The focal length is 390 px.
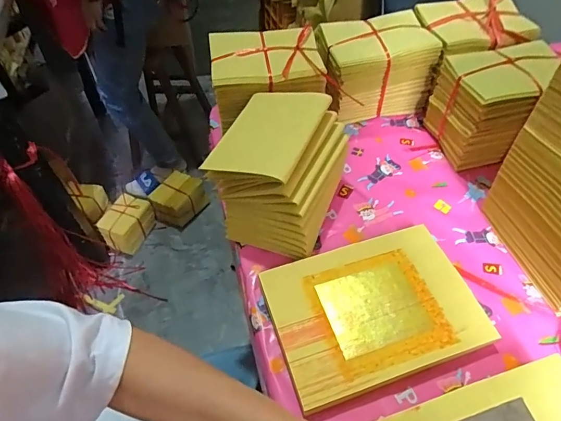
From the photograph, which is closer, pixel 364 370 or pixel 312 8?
pixel 364 370

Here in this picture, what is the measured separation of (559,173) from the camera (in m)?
0.420

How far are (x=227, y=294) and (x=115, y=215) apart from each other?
0.482m

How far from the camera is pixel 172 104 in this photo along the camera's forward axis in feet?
5.932

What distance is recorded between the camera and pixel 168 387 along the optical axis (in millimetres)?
301

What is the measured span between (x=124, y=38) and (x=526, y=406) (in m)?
1.305

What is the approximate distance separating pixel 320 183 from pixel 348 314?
0.532 ft

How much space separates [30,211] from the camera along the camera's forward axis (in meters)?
1.086

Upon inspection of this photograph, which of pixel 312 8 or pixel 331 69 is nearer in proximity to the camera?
pixel 331 69

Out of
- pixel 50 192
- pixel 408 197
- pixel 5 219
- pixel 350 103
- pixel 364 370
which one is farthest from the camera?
pixel 50 192

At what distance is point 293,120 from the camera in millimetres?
531

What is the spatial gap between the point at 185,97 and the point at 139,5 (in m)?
0.653

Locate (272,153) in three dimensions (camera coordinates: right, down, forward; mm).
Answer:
(-12, -80, 555)

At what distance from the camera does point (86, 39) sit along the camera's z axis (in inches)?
48.98

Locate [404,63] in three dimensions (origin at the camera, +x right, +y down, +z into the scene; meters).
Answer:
(0.190, -0.224, 0.594)

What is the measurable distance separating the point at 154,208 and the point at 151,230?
9.2cm

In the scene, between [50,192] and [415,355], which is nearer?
[415,355]

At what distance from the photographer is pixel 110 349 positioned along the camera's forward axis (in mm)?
309

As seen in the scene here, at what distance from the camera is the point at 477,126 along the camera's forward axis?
0.539 metres

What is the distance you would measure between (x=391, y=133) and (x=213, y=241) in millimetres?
904

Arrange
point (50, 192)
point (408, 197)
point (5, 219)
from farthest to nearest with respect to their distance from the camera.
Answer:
1. point (50, 192)
2. point (5, 219)
3. point (408, 197)

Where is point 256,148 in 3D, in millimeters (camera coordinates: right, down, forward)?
(-33, -86, 546)

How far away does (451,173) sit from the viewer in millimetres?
603
